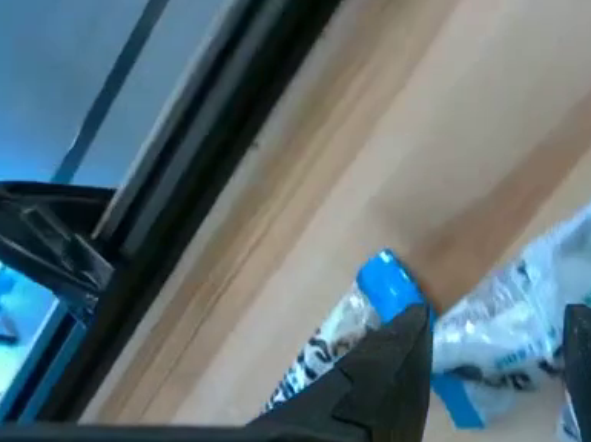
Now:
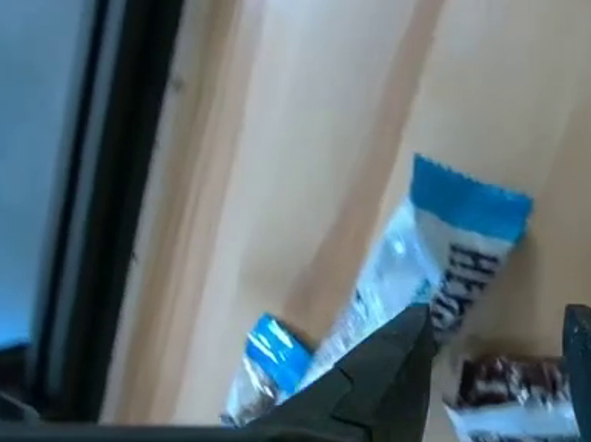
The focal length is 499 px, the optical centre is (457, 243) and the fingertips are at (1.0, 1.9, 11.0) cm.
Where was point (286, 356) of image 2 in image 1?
[402, 302]
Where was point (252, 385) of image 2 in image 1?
[356, 318]
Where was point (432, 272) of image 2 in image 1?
out of view
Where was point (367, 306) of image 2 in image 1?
[531, 281]
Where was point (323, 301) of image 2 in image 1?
[456, 258]
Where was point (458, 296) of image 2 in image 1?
out of view
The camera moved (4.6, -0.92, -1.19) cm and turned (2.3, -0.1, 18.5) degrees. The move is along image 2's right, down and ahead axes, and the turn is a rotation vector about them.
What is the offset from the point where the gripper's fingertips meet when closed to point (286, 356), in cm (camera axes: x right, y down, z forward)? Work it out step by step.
Match in image 1: (402, 302)
Lens distortion: small
With the camera's turn undone = (402, 302) rotated by (-2.3, 0.1, -18.5) degrees = (427, 336)
Shift in x = 427 - 286 = 141 px
Pixels from centre = 427 - 457 = -30 px
Depth = (focal length · move right - pixels from centre · move ahead) / shift = (499 · 4.6 - (-30) · (-1.19)) / 141 = (2295.4 - 35.7) / 141 = 2259.7 / 141 = 16.0 cm
Right of the camera = (x - centre x) · depth / focal length = (286 - 457) · 16.0 / 499 = -5.5 cm
Down from the camera = (y - centre y) · depth / focal length = (356 - 243) · 16.0 / 499 = 3.6 cm
From the fingertips = (right, down, depth) - fingertips = (-5.5, 3.6, 16.0) - (1.0, 1.9, 11.0) = (-6.5, 1.7, 5.0) cm
Between the fingers? no
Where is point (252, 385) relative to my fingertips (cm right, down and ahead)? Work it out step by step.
Match in image 1: (356, 318)
Lens distortion: small
With the camera's turn undone = (356, 318) rotated by (-2.3, 0.1, -18.5) degrees = (389, 367)
Shift in x = 389 - 252 = 137 px
Pixels from centre = 389 - 457 = -68 px
Depth = (focal length · move right - pixels from centre · move ahead) / shift = (499 · 4.6 - (-68) · (-1.19)) / 137 = (2295.4 - 80.92) / 137 = 2214.48 / 137 = 16.2 cm
Right of the camera = (x - centre x) · depth / focal length = (252 - 457) · 16.2 / 499 = -6.7 cm
Down from the camera = (y - centre y) · depth / focal length = (385 - 243) · 16.2 / 499 = 4.6 cm
From the fingertips = (right, down, depth) - fingertips = (-6.7, 4.6, 16.2) - (1.0, 1.9, 11.0) = (-7.7, 2.7, 5.2) cm
Between the fingers? no
